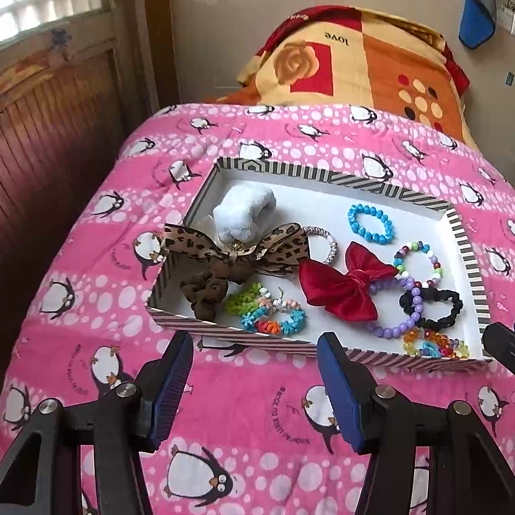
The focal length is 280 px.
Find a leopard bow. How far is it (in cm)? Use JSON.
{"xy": [283, 247], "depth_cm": 26.0}
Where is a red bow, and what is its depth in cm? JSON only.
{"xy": [343, 296], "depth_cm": 24.0}
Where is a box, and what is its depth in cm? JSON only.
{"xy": [313, 196], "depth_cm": 34.8}
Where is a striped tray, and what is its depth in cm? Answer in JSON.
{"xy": [163, 314], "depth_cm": 21.5}
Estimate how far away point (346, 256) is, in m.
0.28
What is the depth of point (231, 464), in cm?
17.7
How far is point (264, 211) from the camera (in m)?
0.30
